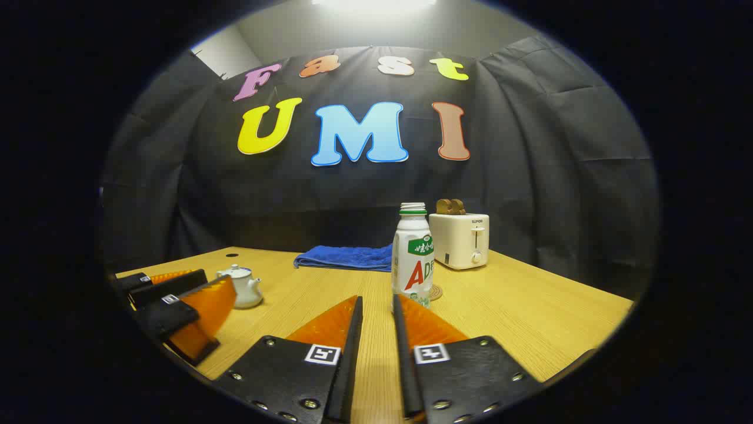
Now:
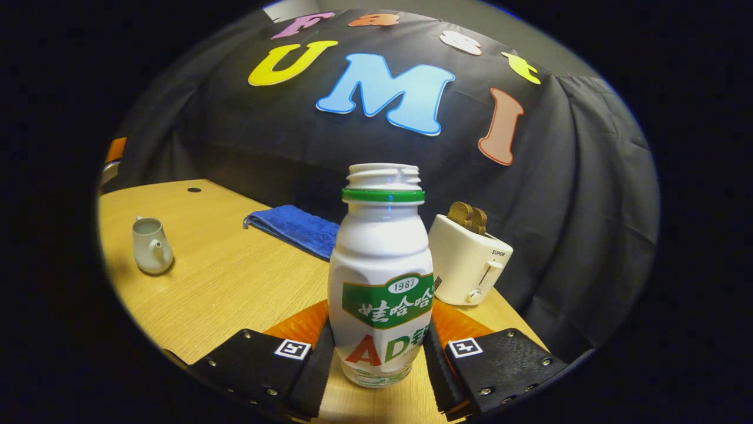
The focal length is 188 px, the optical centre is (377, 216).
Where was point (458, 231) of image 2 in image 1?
[445, 218]
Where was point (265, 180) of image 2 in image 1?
[292, 230]
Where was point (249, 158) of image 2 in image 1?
[271, 216]
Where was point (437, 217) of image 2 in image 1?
[430, 215]
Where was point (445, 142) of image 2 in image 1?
[414, 162]
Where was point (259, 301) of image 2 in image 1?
[340, 299]
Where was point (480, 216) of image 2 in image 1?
[457, 203]
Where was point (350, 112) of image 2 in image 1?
[340, 162]
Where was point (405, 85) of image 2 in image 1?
[370, 127]
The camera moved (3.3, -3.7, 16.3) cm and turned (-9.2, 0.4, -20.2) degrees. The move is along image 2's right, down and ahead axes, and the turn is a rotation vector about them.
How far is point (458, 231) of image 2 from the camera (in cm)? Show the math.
Same point in image 1: (445, 218)
Lens distortion: small
With the camera's turn undone = (445, 218) rotated by (9.2, -0.4, 20.2) degrees = (444, 212)
Shift in y = 212 - 231 = -19 px
Pixels from centre = 212 - 216 = -4 px
Depth = (focal length * move down - pixels from centre * move ahead) / shift = (188 * (-3.7) - (-4) * 16.3) / (-19) = (-695.6 - (-65.2)) / (-19) = -630.4 / (-19) = 33.2 cm
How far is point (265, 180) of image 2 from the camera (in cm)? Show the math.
Same point in image 1: (292, 230)
Lens distortion: too large to triangulate
Estimated depth ~ 50.4 cm
